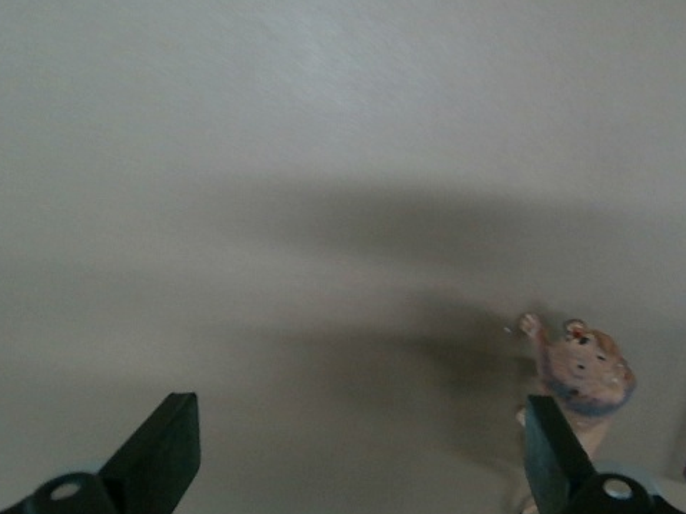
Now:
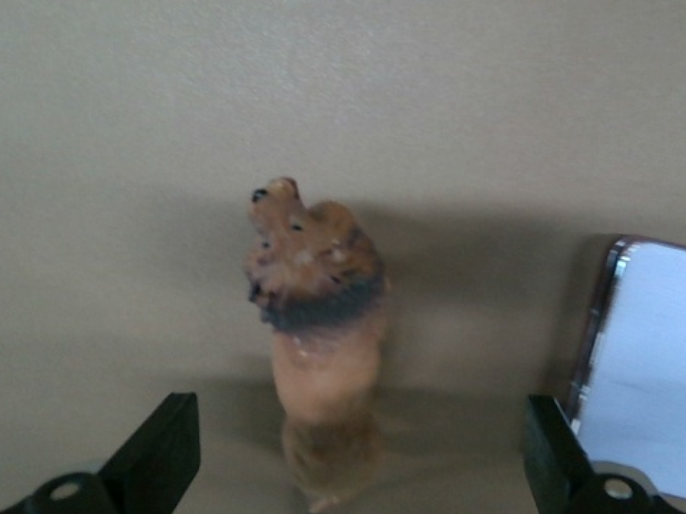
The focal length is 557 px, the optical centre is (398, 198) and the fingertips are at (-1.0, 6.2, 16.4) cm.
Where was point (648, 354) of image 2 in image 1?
out of view
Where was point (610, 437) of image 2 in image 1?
out of view
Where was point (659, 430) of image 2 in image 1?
out of view
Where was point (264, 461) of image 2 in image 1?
[485, 476]
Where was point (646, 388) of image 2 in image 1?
out of view
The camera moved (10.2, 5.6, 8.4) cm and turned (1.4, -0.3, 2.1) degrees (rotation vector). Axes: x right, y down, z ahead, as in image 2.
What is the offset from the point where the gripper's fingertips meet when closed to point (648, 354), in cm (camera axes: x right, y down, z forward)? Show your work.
Same point in image 1: out of view, so can't triangulate
Depth by eye ≈ 18.6 cm
Right of the camera = (x - centre x) * depth / focal length = (648 - 398) * 18.6 / 557 = 8.3 cm
Down from the camera = (y - centre y) * depth / focal length = (354 - 198) * 18.6 / 557 = 5.2 cm
Offset = (right, down, depth) - fingertips = (8.3, 5.2, 18.6) - (-1.0, 6.2, 16.4) = (9.3, -1.0, 2.2) cm
Is that point where the fingertips would close? no
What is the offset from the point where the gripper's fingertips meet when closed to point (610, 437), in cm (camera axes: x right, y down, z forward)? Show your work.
Same point in image 1: out of view, so can't triangulate
Depth by eye ≈ 19.1 cm
Right of the camera ≈ 7.4 cm
Down from the camera ≈ 8.3 cm
Offset = (right, down, depth) - fingertips = (7.4, 8.3, 19.1) - (-1.0, 6.2, 16.4) = (8.4, 2.1, 2.7) cm
Is that point where the fingertips would close? no
